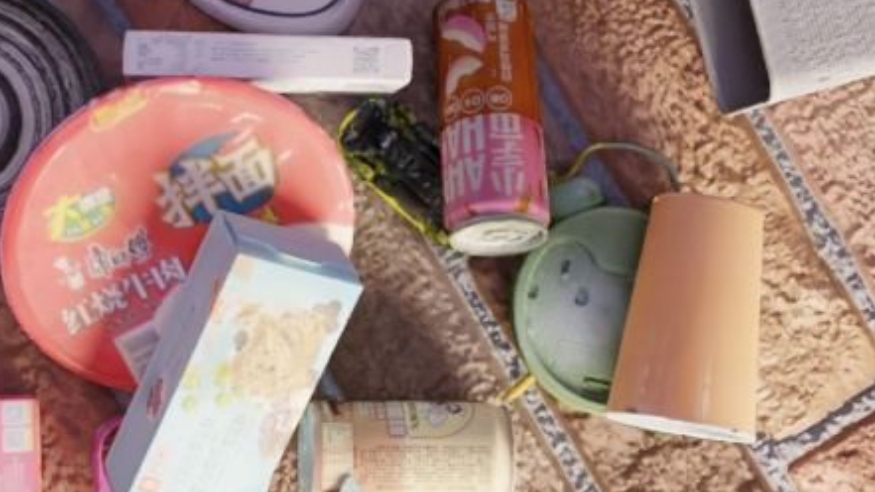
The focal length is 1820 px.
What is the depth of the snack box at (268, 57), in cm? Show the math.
Opposite edges: (122, 59), (413, 68)
Actual size ≈ 16.4 cm
Apparent size = √((413 - 122)² + (68 - 59)²) = 291 px
Distance = focal length · actual size / apparent size = 1820 · 16.4 / 291 = 102.6 cm
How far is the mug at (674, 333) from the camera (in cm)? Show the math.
Opposite edges: (717, 196), (678, 434)
Actual size ≈ 12.8 cm
Apparent size = √((717 - 678)² + (434 - 196)²) = 241 px
Distance = focal length · actual size / apparent size = 1820 · 12.8 / 241 = 96.7 cm
